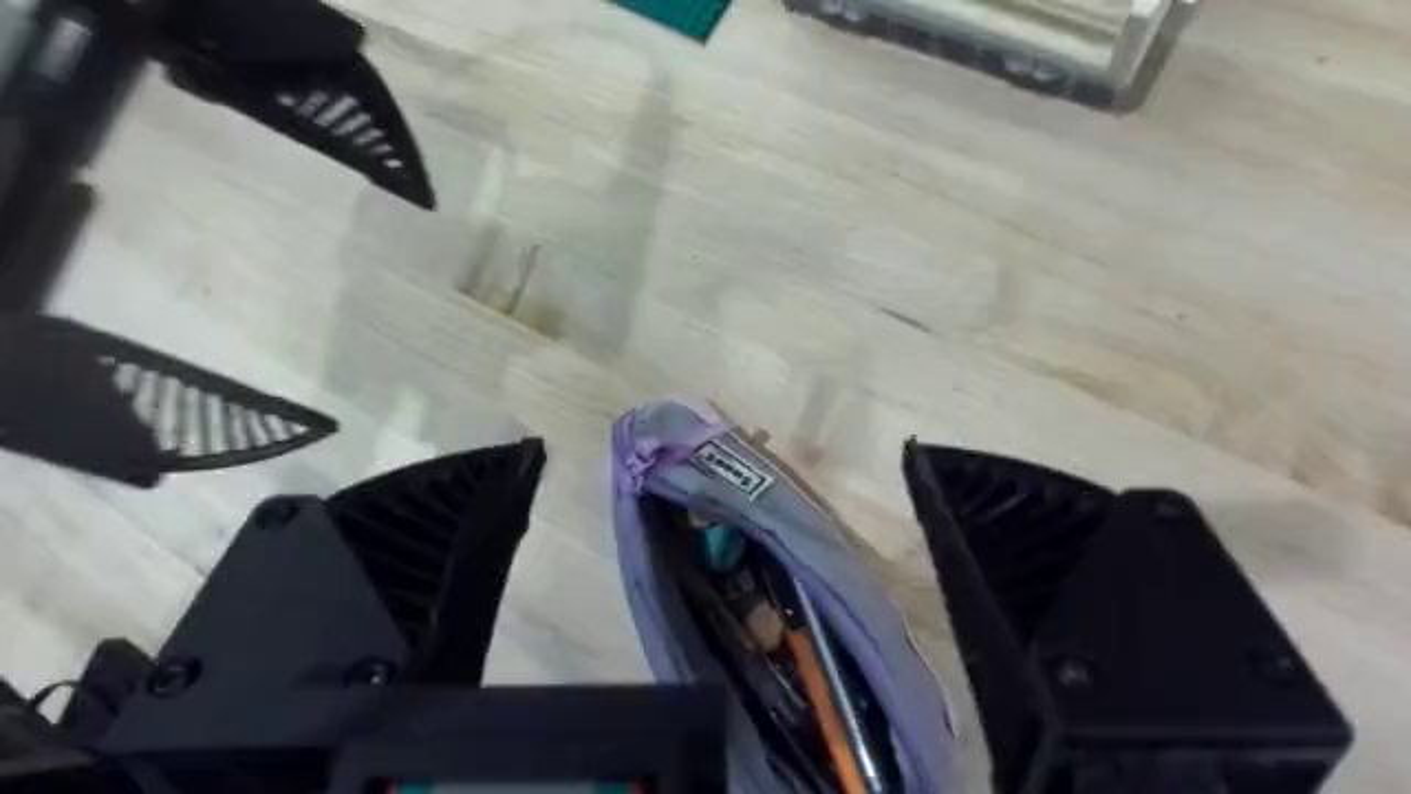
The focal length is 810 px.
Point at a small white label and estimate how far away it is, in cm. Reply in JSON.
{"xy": [717, 462], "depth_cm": 37.4}
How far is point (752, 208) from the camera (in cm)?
44.8
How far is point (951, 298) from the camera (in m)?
0.411
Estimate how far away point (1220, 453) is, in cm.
36.8
